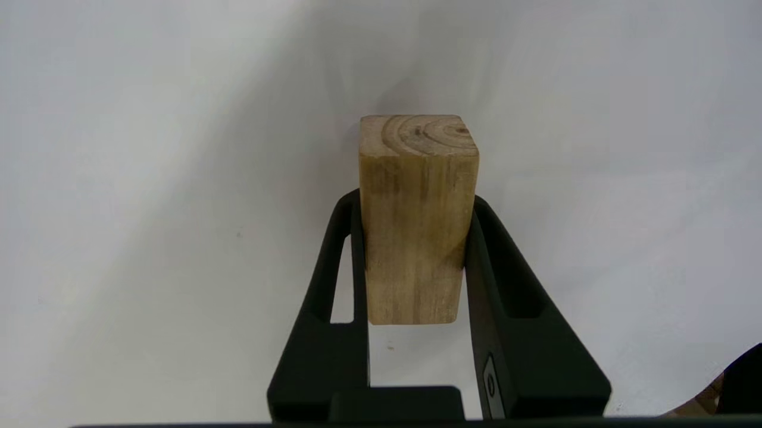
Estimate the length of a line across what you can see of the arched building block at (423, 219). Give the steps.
Physical span ≈ 2.9 cm
Edge pixels: (362, 219), (471, 219)
Span in the image = 471 - 362 = 109 px
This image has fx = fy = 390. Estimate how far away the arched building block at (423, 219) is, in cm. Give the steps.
Distance = focal length * physical span / span in the image = 390 * 2.9 / 109 = 10.4 cm
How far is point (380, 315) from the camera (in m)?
0.119
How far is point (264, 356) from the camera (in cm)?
18.4
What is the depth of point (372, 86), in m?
0.119
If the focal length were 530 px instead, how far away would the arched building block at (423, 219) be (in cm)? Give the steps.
Distance = focal length * physical span / span in the image = 530 * 2.9 / 109 = 14.1 cm
